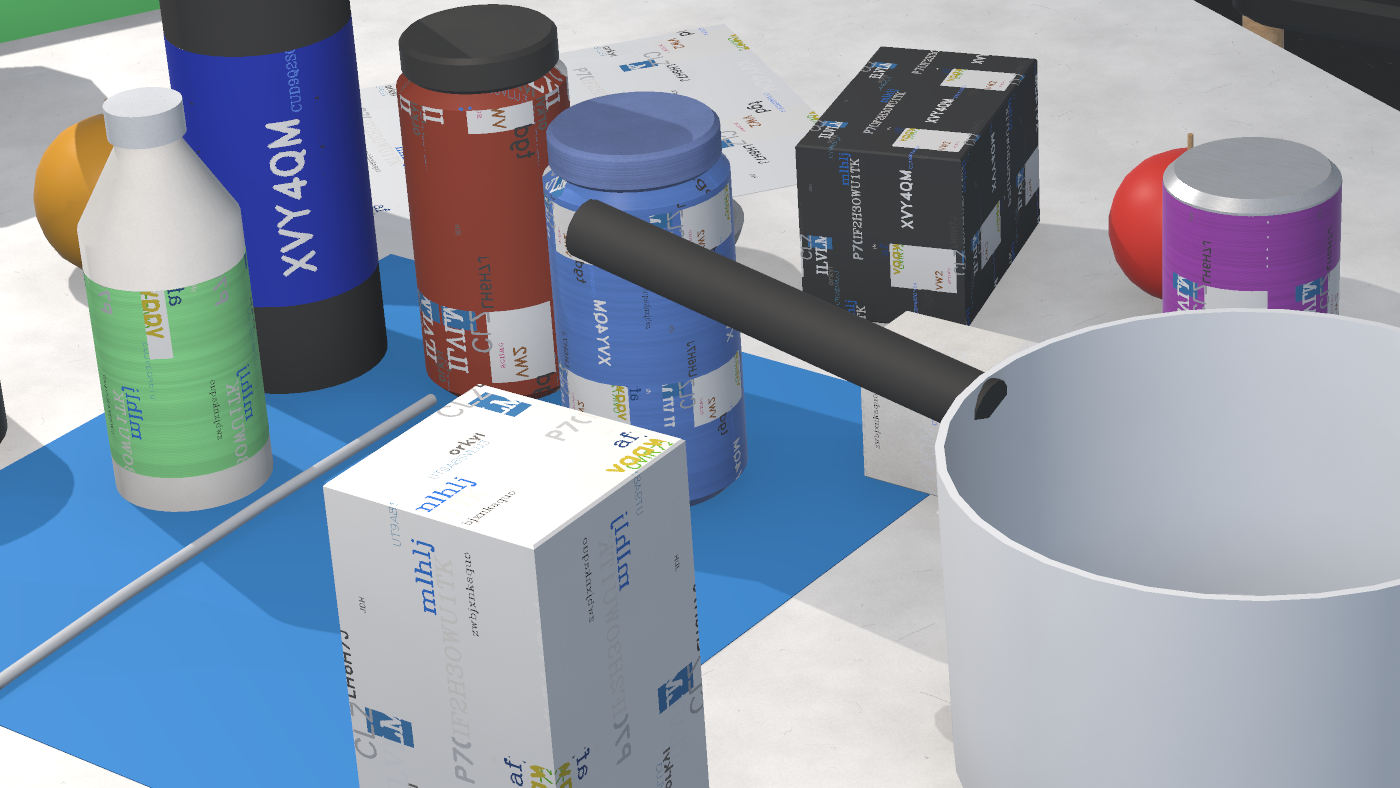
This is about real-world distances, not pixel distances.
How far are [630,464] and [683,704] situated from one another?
8.2 cm

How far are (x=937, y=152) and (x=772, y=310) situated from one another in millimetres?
253

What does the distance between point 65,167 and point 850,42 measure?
0.434m

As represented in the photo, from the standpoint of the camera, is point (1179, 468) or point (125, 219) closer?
point (1179, 468)

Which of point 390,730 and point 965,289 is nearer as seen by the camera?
point 390,730

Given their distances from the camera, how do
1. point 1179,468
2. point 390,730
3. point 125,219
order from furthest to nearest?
point 125,219
point 1179,468
point 390,730

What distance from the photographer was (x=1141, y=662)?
3.501 feet

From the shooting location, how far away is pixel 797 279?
1.534m

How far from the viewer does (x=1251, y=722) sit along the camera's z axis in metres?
1.066

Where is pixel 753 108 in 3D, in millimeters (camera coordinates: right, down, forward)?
(26, -139, 1710)

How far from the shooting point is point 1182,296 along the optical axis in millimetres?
1316

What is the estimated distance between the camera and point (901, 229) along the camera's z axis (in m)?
1.466

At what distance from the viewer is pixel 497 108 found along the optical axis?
1379mm

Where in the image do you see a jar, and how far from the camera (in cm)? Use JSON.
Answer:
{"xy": [625, 322], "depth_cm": 131.1}

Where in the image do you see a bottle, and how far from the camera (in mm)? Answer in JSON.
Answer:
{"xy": [172, 316], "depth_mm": 1339}

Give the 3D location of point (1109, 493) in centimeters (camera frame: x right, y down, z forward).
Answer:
(14.4, 3.5, 124.3)

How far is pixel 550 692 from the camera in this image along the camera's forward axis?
0.939 meters

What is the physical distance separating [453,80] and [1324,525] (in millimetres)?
382

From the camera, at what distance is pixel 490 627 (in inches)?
37.01
